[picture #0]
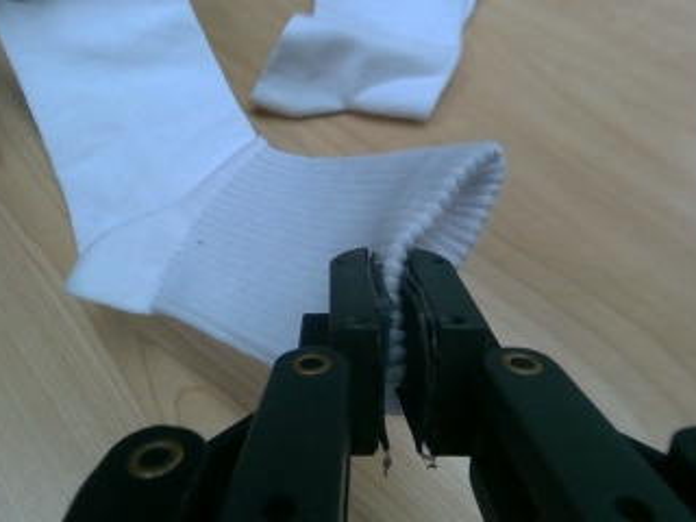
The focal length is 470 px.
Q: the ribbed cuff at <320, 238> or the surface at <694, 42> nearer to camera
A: the ribbed cuff at <320, 238>
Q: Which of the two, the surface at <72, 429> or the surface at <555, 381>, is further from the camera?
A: the surface at <72, 429>
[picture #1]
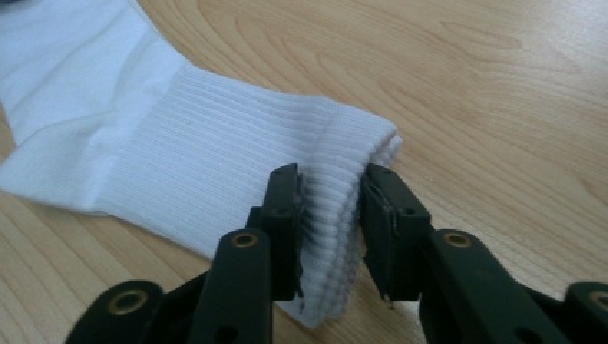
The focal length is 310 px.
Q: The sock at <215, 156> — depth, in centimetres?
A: 12.6 cm
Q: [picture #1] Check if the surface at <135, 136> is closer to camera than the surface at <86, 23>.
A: yes
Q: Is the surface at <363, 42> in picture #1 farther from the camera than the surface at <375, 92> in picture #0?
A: no
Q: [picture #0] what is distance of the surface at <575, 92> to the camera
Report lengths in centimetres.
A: 23.4 cm
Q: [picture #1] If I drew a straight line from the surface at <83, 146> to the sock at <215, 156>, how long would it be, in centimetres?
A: 5.5 cm
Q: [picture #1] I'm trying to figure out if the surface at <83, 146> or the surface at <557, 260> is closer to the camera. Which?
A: the surface at <557, 260>
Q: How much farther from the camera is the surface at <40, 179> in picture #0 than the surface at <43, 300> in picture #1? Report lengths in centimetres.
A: 12.1 cm
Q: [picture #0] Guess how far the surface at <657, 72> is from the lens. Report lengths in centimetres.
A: 23.5 cm
